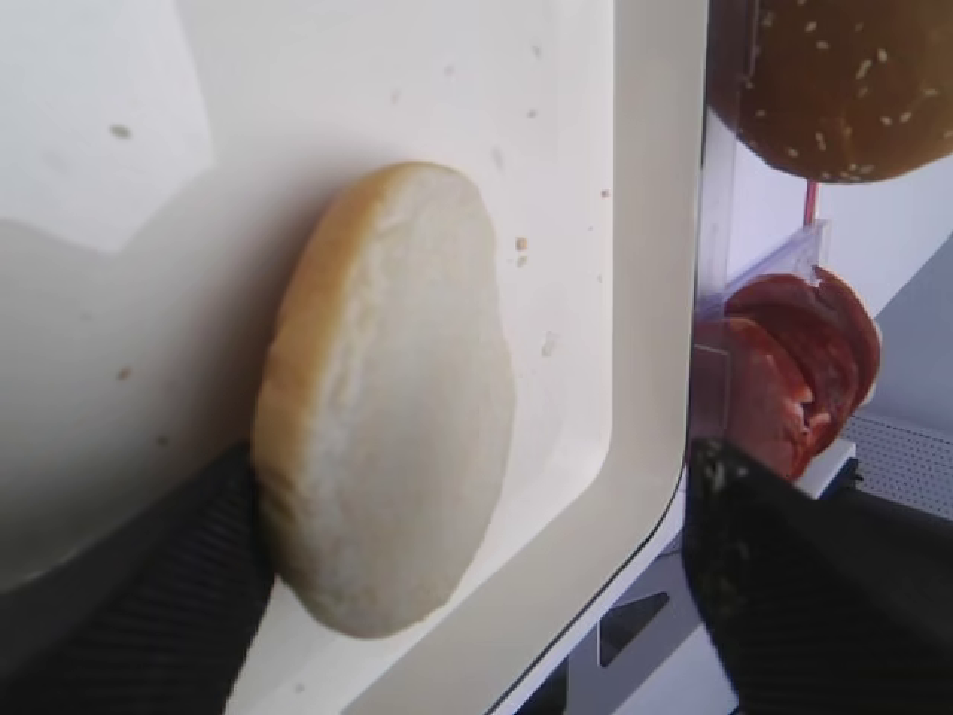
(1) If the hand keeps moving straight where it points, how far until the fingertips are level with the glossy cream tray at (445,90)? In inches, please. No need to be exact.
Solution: 3
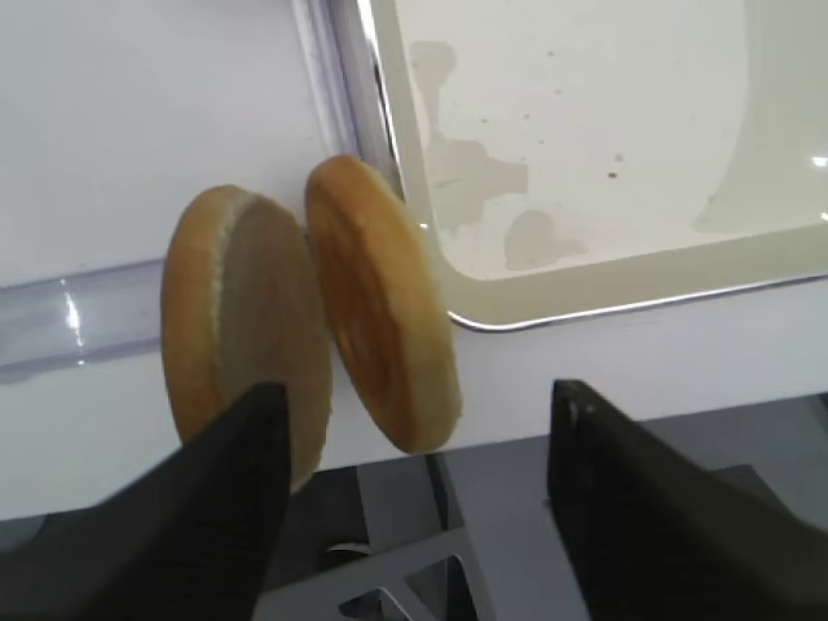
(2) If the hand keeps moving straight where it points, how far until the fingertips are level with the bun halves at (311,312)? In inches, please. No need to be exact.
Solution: 4
